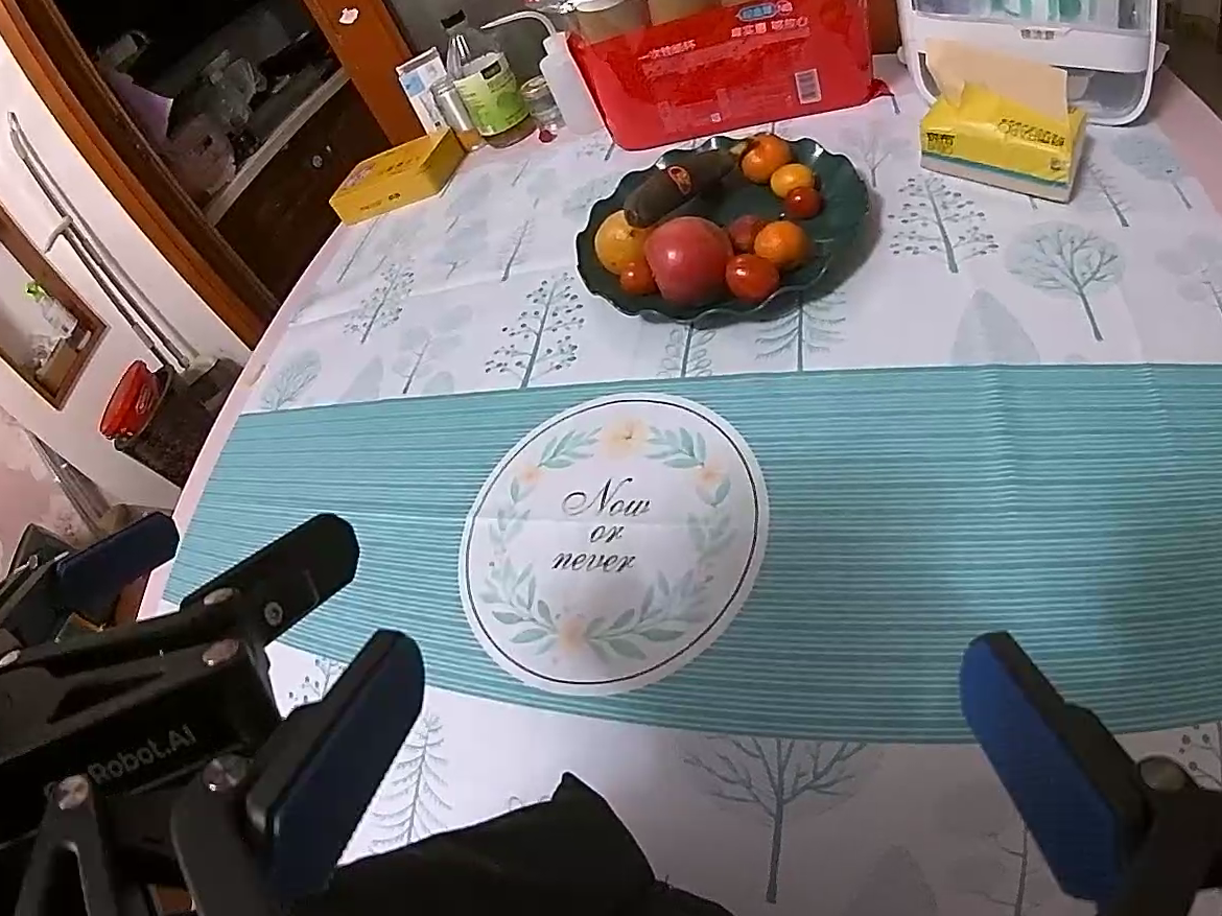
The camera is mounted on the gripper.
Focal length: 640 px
Query: what is distance of the yellow tissue box at pixel <414, 171> to the camera
In meters, please. A rough figure will do.
Result: Approximately 0.69 m.
Query: Length of the straight line joining the green fruit plate at pixel <837, 228> and the red apple at pixel <686, 251>, in meters? A rough figure will do.
Result: Roughly 0.13 m.
Query: Would you mind estimating how wide the red apple at pixel <686, 251> is, in meters? A rough figure will do.
Result: Approximately 0.05 m.
